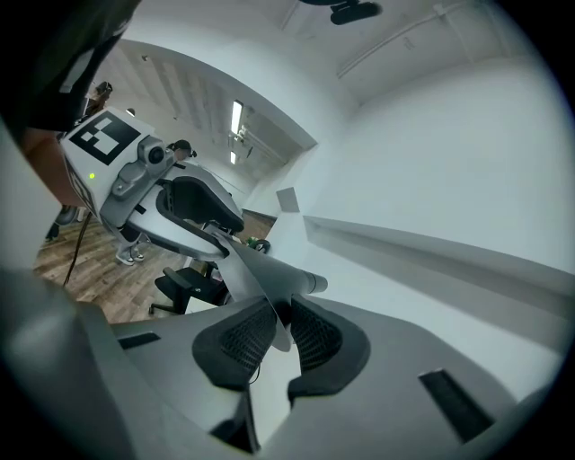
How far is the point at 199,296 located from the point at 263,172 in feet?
16.964

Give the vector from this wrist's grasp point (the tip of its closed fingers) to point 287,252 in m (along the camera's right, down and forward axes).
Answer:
(0.010, 0.127, 0.905)

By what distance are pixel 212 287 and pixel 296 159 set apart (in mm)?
2594

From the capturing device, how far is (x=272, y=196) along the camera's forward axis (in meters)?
2.439

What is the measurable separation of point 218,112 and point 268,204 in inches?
149.75

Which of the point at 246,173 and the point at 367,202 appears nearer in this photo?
the point at 367,202

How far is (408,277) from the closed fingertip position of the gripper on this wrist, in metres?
0.584

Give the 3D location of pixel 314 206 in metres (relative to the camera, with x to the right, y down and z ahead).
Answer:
(0.201, -0.157, 0.947)

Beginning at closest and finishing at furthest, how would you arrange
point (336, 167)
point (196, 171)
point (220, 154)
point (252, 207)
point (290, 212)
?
point (196, 171) → point (336, 167) → point (290, 212) → point (252, 207) → point (220, 154)

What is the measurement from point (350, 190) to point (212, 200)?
0.746 m

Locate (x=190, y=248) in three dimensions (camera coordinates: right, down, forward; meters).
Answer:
(-0.090, 0.019, 0.111)

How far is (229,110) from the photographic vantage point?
3.020 meters

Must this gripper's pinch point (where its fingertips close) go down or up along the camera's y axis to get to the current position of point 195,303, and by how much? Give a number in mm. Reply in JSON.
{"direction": "down", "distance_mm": 324}

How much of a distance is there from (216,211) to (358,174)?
0.817 meters

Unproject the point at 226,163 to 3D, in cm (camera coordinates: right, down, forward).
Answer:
(-279.9, -301.1, 571.5)

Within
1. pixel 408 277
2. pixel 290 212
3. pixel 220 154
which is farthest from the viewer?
pixel 220 154

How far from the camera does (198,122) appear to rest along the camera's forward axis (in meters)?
4.167

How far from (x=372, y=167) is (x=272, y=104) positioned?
0.940 m

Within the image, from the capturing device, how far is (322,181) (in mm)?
1038

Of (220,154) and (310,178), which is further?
(220,154)

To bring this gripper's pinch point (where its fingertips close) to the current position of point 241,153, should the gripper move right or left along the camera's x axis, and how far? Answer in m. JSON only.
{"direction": "left", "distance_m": 1.530}

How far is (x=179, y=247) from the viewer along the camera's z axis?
0.347ft

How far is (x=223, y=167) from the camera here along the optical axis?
5704 mm

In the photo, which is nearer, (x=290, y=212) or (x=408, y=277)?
(x=408, y=277)

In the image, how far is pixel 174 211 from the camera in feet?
0.481

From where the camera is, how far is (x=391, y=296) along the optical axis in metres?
0.425

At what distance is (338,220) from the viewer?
68.7cm
